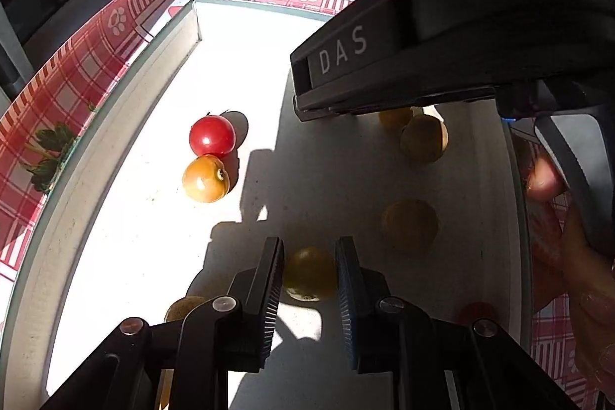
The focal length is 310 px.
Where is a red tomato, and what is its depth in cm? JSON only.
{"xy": [212, 135], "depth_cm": 13.6}
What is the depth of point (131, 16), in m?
0.17
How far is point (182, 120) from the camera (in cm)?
16.1
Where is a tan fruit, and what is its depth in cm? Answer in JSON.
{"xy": [409, 223], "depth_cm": 12.4}
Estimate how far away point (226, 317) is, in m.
0.07
